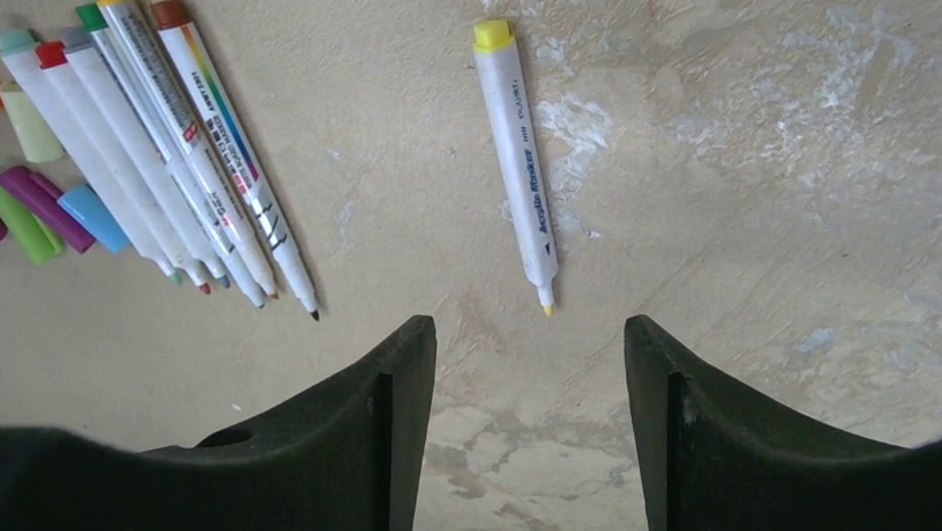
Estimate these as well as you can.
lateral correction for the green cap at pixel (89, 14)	left
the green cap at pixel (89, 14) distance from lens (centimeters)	19
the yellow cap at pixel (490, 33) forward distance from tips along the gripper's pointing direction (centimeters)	8
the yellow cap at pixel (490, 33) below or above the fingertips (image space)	above
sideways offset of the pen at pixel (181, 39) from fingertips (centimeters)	left: 11
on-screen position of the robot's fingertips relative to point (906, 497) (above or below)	above
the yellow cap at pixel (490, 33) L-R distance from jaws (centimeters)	left: 1
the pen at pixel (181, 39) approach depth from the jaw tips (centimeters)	9
